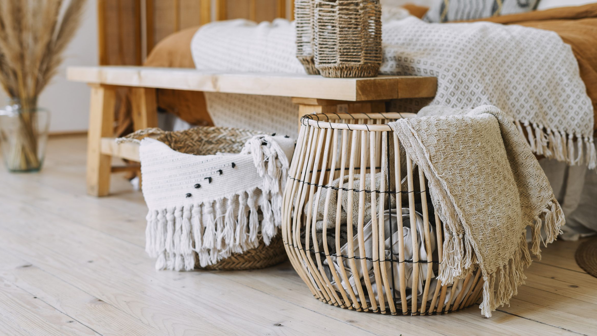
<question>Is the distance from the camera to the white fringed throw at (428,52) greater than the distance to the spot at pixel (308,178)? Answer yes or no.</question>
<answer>yes</answer>
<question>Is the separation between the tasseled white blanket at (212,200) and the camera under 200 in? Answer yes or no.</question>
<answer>yes</answer>
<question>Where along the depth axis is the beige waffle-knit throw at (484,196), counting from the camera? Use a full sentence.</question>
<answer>The depth of the beige waffle-knit throw at (484,196) is 84.1 in.</answer>
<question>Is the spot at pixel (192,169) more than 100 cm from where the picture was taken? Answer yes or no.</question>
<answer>yes</answer>
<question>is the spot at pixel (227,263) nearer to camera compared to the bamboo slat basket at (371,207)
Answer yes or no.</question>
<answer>no</answer>
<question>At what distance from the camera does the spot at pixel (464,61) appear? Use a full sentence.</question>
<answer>The distance from the camera to the spot at pixel (464,61) is 102.8 in.</answer>
